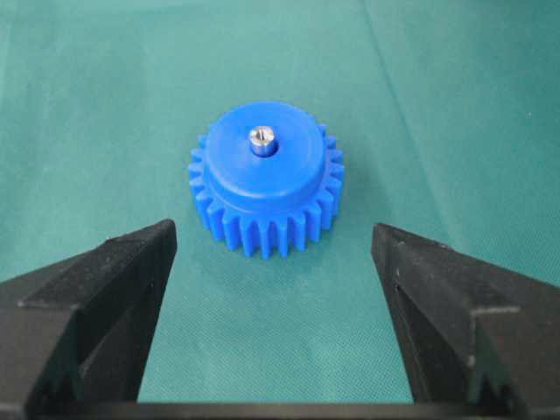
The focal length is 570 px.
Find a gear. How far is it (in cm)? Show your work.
Location: (267, 175)
Opposite edges: (266, 101), (266, 257)
Span in pixels = 257 - 101 = 156 px
Actual span ≈ 8.0 cm
Depth = focal length · actual span / span in pixels = 570 · 8.0 / 156 = 29.2 cm
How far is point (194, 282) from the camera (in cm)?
29.0
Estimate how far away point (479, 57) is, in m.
0.36
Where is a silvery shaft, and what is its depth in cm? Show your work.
Location: (261, 135)
Opposite edges: (259, 126), (268, 157)
Span in pixels = √((268 - 259)² + (157 - 126)²) = 32 px
Actual span ≈ 1.6 cm
Depth = focal length · actual span / span in pixels = 570 · 1.6 / 32 = 28.5 cm
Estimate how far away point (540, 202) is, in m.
0.31
